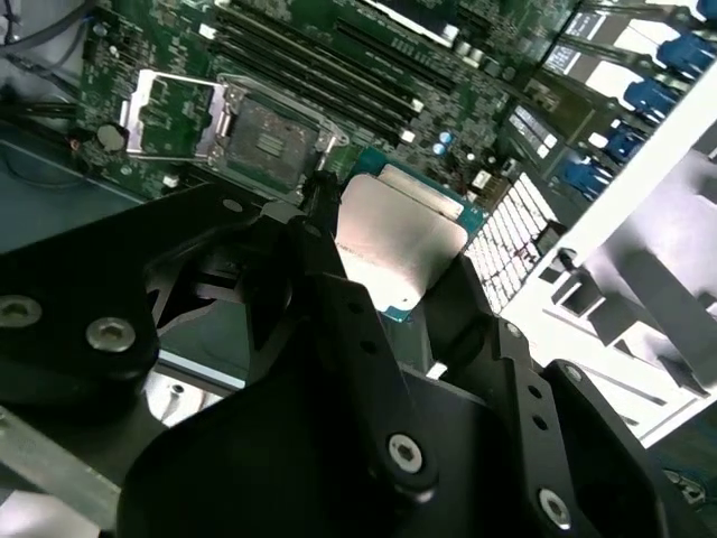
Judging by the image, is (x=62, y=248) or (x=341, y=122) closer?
(x=62, y=248)

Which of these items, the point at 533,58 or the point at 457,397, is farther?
the point at 533,58

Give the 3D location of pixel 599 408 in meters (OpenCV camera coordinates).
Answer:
(0.056, 0.033, 0.102)

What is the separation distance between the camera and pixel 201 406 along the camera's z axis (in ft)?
1.642

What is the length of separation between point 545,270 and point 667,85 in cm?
9.5

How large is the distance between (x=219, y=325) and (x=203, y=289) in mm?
200

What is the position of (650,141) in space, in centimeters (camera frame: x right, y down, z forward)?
(11.6, -4.9, 17.3)

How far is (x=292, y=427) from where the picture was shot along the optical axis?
69mm

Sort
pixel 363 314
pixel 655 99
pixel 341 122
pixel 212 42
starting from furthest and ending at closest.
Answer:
pixel 341 122, pixel 212 42, pixel 655 99, pixel 363 314

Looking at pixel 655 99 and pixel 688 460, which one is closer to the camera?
pixel 655 99

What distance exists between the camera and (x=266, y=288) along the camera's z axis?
0.110m

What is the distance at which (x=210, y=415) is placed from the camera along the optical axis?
0.065 m

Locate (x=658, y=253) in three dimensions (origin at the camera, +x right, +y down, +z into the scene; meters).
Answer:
(0.260, -0.010, 0.379)

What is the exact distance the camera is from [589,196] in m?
0.211

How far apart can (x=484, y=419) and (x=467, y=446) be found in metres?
0.010

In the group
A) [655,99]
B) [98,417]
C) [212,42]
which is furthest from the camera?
[212,42]

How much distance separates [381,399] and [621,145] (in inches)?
7.81

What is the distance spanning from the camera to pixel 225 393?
265 mm

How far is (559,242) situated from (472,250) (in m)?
0.121

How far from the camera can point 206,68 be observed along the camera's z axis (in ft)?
1.024

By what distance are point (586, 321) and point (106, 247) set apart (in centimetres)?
44.6

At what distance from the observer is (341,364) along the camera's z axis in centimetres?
7.4

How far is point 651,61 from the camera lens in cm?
19.5
